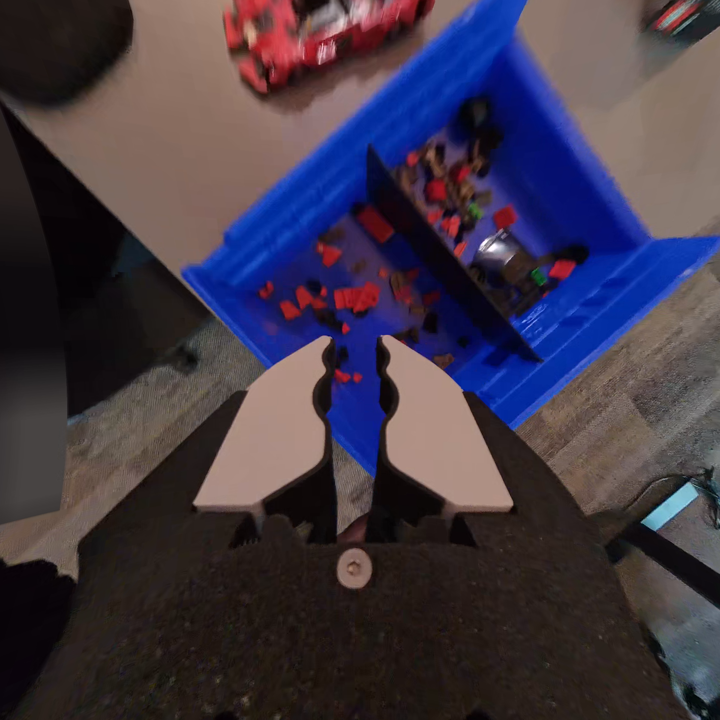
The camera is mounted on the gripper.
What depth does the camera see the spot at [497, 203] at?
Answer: The spot at [497, 203] sits about 0.284 metres away.
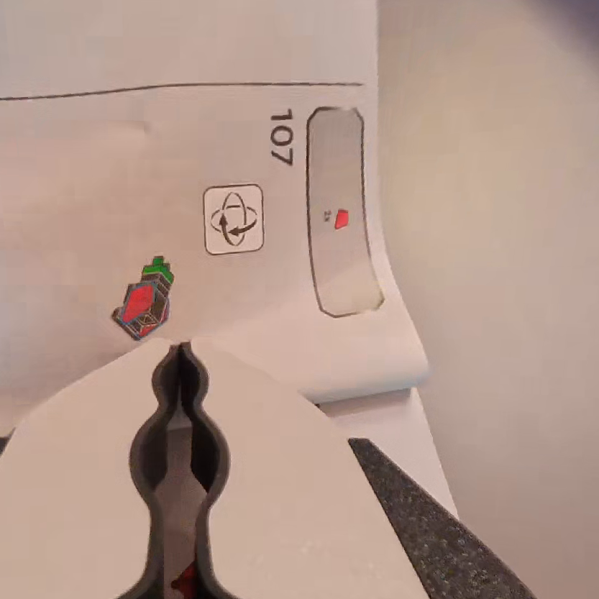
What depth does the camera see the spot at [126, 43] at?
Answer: The spot at [126, 43] sits about 0.135 metres away.
